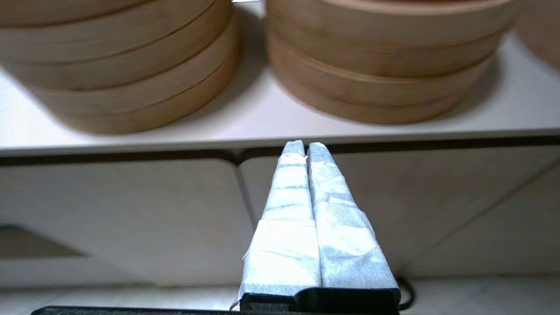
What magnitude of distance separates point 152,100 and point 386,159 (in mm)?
287

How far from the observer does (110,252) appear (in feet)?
2.482

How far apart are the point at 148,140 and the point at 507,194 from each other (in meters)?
0.560

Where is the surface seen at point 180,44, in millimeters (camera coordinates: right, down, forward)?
(-98, -115, 275)

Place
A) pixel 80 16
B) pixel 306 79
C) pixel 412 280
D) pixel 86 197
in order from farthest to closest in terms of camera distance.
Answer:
1. pixel 412 280
2. pixel 86 197
3. pixel 306 79
4. pixel 80 16

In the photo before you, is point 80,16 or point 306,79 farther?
point 306,79

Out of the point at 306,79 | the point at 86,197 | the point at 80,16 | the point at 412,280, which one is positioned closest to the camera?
the point at 80,16

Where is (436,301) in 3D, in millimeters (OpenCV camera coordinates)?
(701, 625, 1261)

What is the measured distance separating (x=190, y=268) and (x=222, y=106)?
783 mm

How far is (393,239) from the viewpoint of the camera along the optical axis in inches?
27.80

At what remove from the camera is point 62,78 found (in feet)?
0.855

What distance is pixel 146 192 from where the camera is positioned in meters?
0.436

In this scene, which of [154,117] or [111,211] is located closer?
[154,117]

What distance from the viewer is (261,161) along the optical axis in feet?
1.184

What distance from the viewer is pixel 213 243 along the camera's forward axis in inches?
27.07

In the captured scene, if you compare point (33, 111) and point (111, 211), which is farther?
point (111, 211)

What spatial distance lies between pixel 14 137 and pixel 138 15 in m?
0.247

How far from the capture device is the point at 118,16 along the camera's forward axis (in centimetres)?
22.4

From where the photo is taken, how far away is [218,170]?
381 mm

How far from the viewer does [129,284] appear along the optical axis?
1.268 metres

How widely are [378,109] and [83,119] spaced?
32.2 centimetres

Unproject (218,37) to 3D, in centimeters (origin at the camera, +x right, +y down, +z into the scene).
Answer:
(-7.0, -13.9, 31.6)

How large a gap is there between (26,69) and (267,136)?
0.765 ft
